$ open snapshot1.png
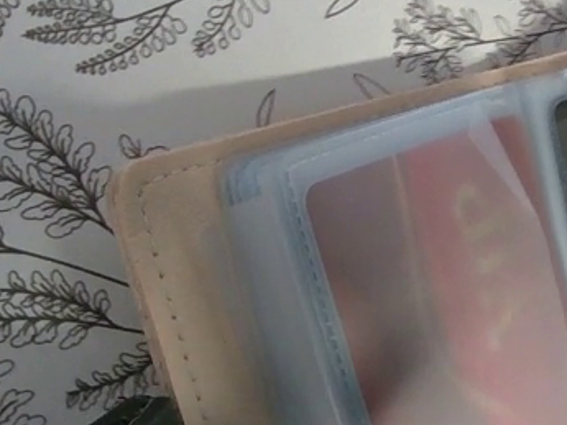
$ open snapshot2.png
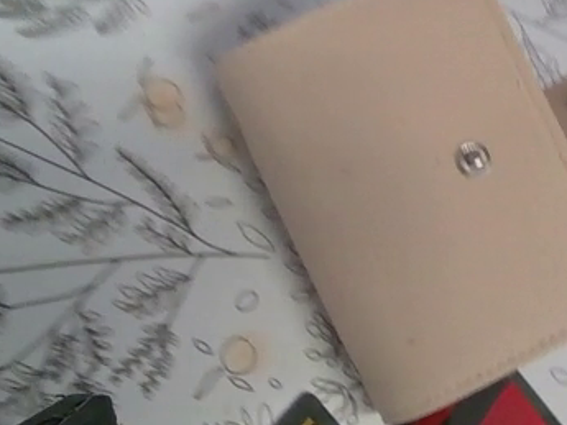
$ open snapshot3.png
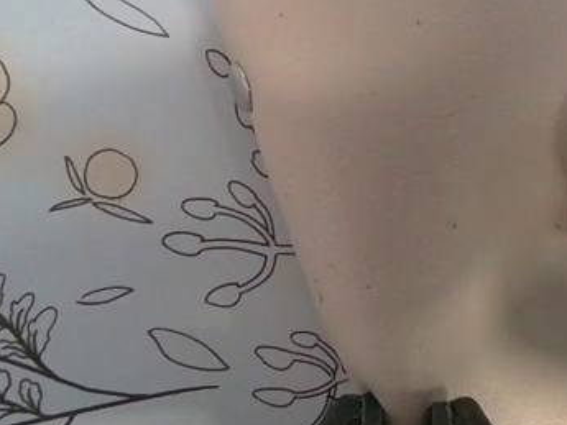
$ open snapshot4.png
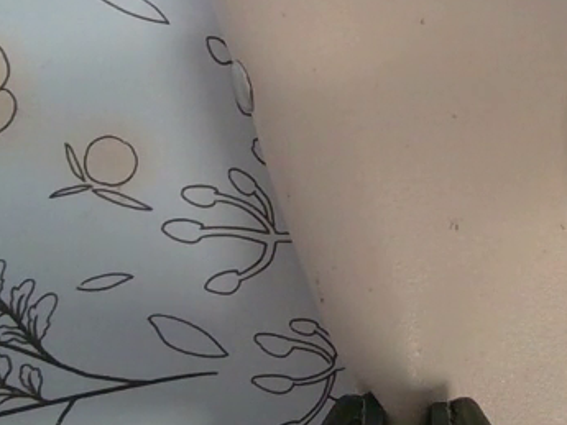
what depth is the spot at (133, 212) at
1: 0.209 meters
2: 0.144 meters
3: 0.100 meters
3
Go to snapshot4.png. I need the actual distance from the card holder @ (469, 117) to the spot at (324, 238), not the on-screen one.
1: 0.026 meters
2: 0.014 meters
1
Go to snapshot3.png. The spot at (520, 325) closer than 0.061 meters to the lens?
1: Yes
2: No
2
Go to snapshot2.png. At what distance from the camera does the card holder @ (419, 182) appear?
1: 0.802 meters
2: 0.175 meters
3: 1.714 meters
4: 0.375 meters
2
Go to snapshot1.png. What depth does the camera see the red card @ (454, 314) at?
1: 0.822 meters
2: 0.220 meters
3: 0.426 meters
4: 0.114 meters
4
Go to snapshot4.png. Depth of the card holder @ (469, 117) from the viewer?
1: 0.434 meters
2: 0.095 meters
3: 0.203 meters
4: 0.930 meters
2
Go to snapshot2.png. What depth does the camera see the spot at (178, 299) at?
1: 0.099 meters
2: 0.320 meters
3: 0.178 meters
3
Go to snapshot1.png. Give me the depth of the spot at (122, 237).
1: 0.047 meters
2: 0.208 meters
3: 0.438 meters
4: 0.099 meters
4
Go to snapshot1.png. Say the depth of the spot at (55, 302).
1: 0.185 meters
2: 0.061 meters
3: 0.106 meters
3
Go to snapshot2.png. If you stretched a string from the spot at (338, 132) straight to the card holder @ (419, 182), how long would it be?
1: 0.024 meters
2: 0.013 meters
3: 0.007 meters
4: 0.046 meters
1
